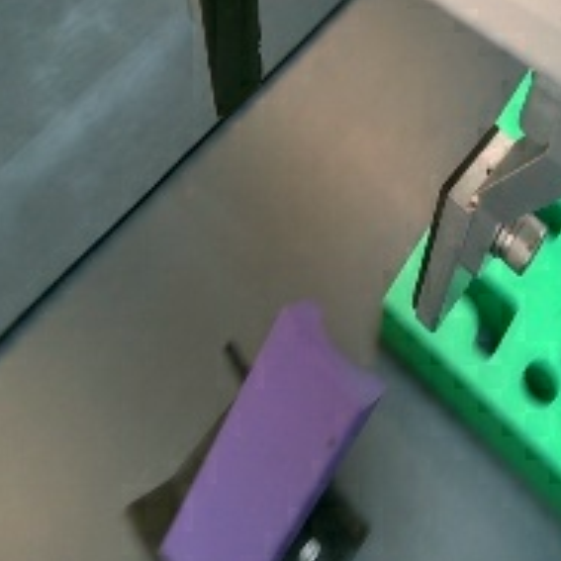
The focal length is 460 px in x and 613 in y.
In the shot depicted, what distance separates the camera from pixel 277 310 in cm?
38.1

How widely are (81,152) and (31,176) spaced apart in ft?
0.138

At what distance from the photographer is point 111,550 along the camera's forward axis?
0.335 m

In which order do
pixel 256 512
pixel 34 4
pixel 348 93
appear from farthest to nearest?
pixel 348 93 → pixel 34 4 → pixel 256 512

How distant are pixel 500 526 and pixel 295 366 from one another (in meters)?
0.183

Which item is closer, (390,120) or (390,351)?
(390,351)

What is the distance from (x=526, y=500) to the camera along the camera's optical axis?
1.027 ft

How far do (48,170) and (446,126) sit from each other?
13.87 inches

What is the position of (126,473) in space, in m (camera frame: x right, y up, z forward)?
(-0.115, -0.108, 0.352)

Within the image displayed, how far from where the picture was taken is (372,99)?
0.442 meters

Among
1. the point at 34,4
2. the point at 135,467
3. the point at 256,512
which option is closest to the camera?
the point at 256,512

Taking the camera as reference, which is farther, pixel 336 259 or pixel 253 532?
pixel 336 259

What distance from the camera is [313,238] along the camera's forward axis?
39.9cm

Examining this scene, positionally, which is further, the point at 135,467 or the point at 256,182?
the point at 256,182

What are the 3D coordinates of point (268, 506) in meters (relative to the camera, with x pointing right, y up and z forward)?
(-0.006, -0.092, 0.254)

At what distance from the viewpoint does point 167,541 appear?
29.6cm

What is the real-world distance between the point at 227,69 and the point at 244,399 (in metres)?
0.153

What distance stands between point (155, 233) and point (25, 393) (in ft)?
0.468

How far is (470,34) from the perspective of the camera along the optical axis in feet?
1.500

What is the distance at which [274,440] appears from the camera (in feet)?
0.824

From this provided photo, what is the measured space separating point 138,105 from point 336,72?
0.192 meters

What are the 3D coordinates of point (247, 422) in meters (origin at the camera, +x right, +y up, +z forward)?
(-0.018, -0.060, 0.261)

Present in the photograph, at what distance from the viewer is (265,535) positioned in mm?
256
